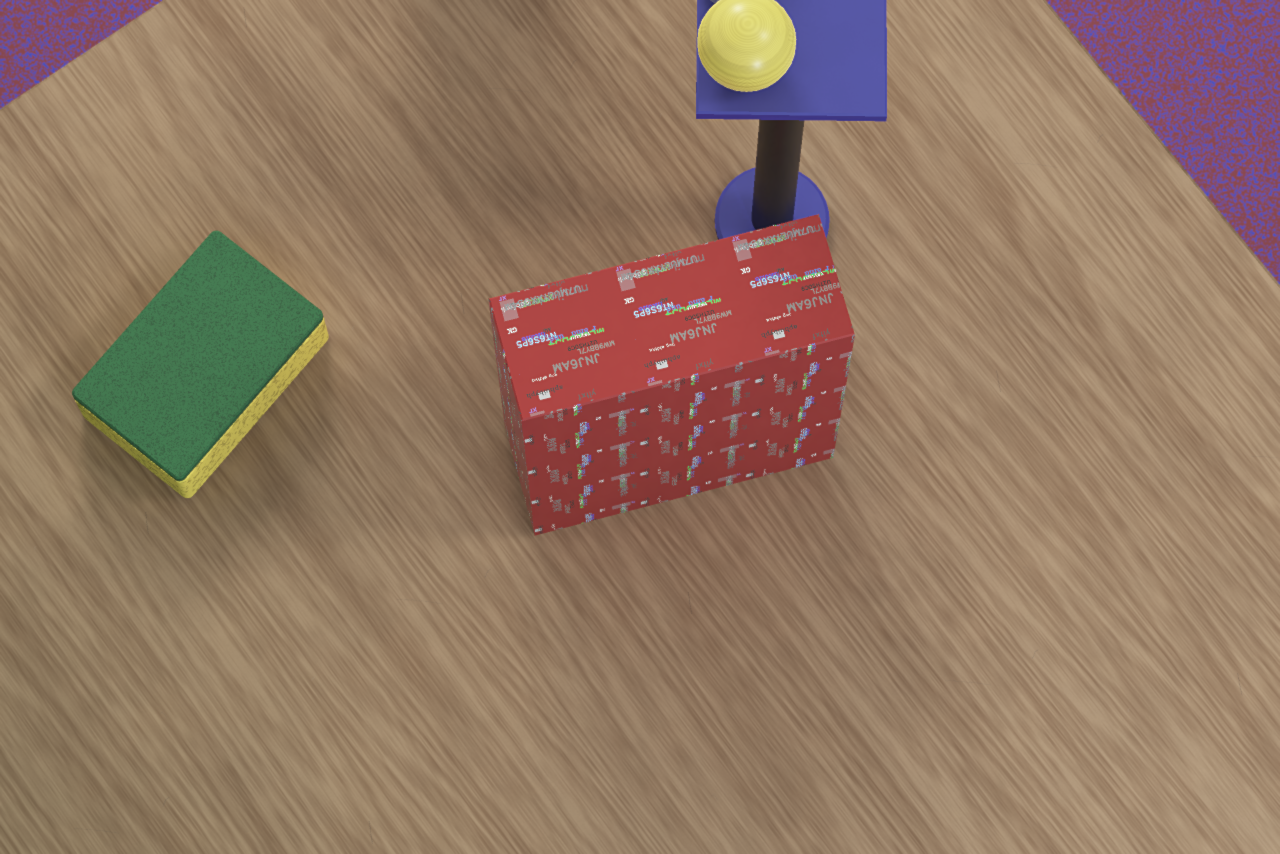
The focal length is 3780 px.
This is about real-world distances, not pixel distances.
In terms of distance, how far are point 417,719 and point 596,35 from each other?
0.371 metres

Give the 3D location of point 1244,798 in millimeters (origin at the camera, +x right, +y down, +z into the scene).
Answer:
(295, 181, 1845)

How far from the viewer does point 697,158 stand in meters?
1.937

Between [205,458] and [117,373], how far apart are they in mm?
61

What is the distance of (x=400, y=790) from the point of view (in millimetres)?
1847

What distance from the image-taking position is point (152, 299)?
6.157ft

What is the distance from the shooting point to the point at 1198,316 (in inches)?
75.34

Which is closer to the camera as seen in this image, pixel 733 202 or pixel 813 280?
pixel 813 280

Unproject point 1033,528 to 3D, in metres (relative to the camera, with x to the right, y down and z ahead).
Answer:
(0.196, 0.051, 1.883)

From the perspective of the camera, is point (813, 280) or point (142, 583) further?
point (142, 583)

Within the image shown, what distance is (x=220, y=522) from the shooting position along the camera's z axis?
188.5 cm

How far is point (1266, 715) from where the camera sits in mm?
1857

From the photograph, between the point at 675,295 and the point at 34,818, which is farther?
the point at 34,818

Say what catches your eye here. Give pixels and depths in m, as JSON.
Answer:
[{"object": "sponge", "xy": [201, 363], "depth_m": 1.867}, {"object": "box", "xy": [673, 373], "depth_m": 1.689}]

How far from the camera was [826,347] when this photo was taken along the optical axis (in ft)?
5.583

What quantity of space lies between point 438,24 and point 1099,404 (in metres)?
0.393

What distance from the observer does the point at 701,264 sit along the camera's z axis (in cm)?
170.4

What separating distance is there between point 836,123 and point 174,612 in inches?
16.53
